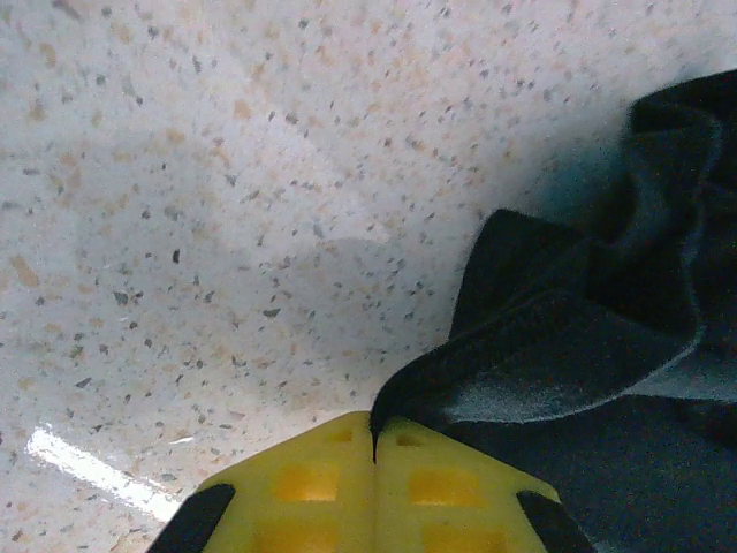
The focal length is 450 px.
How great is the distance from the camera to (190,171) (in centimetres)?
10.7

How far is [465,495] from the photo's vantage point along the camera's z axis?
0.225 feet

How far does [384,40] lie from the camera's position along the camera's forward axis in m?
0.121

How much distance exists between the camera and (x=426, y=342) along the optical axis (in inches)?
5.79

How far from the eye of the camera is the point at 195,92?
0.104 meters

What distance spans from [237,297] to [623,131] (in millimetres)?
152

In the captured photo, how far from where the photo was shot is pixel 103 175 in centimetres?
10.0

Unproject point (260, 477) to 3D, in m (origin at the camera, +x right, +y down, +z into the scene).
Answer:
(-0.016, 0.030, 0.066)

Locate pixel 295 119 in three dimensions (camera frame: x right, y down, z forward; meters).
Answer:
(-0.019, -0.040, 0.115)

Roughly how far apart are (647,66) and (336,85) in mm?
126

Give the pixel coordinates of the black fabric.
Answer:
(576, 346)

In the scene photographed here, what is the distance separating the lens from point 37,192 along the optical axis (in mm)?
95

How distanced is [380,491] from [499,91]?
0.124 meters

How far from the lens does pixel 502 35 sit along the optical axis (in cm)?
13.7

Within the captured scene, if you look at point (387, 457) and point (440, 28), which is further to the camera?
point (440, 28)

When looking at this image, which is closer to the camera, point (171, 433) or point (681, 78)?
point (171, 433)

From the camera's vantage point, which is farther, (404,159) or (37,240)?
(404,159)

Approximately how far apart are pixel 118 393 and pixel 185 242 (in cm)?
4.1
